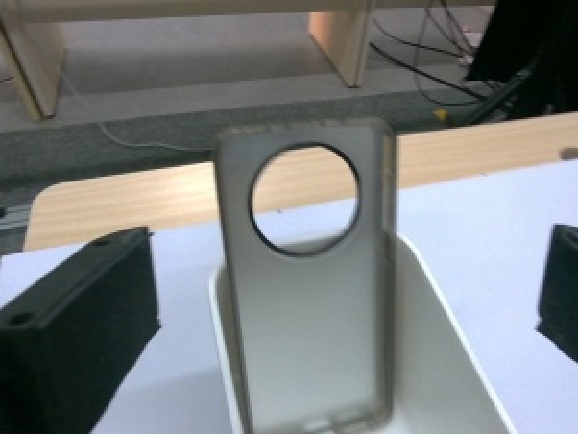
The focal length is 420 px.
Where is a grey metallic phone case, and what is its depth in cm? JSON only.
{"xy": [310, 296], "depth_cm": 19.7}
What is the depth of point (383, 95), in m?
1.766
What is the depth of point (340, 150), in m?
0.184
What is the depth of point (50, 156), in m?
1.354
